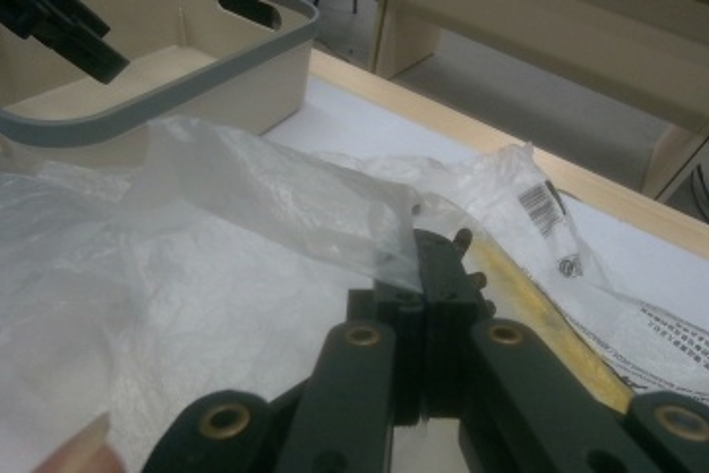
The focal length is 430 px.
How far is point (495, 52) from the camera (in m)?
2.412
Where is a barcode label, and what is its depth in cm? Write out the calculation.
Location: (538, 202)
Edges: (531, 190), (553, 225)
Size in pixels = sqrt((553 - 531)^2 + (225 - 190)^2) = 41 px
Physical size ≈ 3.0 cm
Distance = focal length * physical size / size in pixels = 430 * 3.0 / 41 = 31.5 cm
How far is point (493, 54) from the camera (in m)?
2.394
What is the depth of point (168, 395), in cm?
21.8
